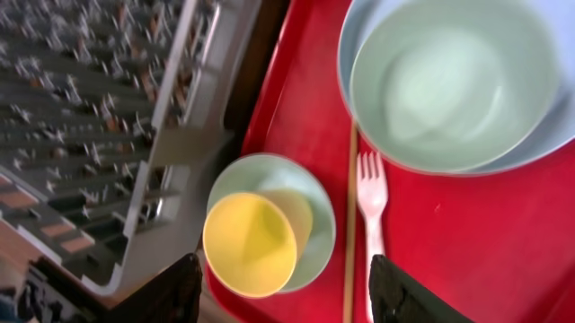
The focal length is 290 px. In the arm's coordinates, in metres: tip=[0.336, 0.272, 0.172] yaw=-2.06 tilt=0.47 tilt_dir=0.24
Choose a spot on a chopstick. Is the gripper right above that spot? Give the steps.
Chopstick: at (350, 237)
Spot straight below the gripper: (348, 184)
Offset right in the picture ≈ 0.004 m
Offset up in the picture ≈ -0.048 m
Picture right, in the arm's axes = (cos(yaw), sin(yaw)) = (cos(-2.06), sin(-2.06)) = (-0.470, -0.883)
Picture up, in the arm's axes = (-sin(yaw), cos(yaw)) = (0.883, -0.470)
Move = offset right · picture right + offset up · picture up = 0.004 · (-0.470, -0.883) + (-0.048) · (0.883, -0.470) = (-0.044, 0.019) m
Goal = tip + move = (0.336, 0.272) + (-0.044, 0.019) = (0.292, 0.291) m
Length of the move = √((-0.044)² + 0.019²) = 0.048 m
Lined up (within 0.02 m)? 0.048 ≥ 0.02, so no
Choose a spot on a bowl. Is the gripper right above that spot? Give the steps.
Bowl: at (454, 88)
Spot straight below the gripper: (348, 184)
Offset right in the picture ≈ 0.080 m
Offset up in the picture ≈ 0.081 m
Picture right, in the arm's axes = (cos(yaw), sin(yaw)) = (cos(-2.06), sin(-2.06)) = (-0.470, -0.883)
Picture up, in the arm's axes = (-sin(yaw), cos(yaw)) = (0.883, -0.470)
Move = offset right · picture right + offset up · picture up = 0.080 · (-0.470, -0.883) + 0.081 · (0.883, -0.470) = (0.034, -0.109) m
Goal = tip + move = (0.336, 0.272) + (0.034, -0.109) = (0.370, 0.163) m
Length of the move = √(0.034² + (-0.109)²) = 0.114 m
Lined up (within 0.02 m)? 0.114 ≥ 0.02, so no
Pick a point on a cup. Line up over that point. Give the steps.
Cup: at (258, 221)
Spot straight below the gripper: (348, 184)
Offset right in the picture ≈ -0.065 m
Offset up in the picture ≈ -0.025 m
Picture right, in the arm's axes = (cos(yaw), sin(yaw)) = (cos(-2.06), sin(-2.06)) = (-0.470, -0.883)
Picture up, in the arm's axes = (-sin(yaw), cos(yaw)) = (0.883, -0.470)
Move = offset right · picture right + offset up · picture up = -0.065 · (-0.470, -0.883) + (-0.025) · (0.883, -0.470) = (0.008, 0.069) m
Goal = tip + move = (0.336, 0.272) + (0.008, 0.069) = (0.344, 0.341) m
Length of the move = √(0.008² + 0.069²) = 0.069 m
Lined up before the move (within 0.02 m)? 0.069 ≥ 0.02, so no
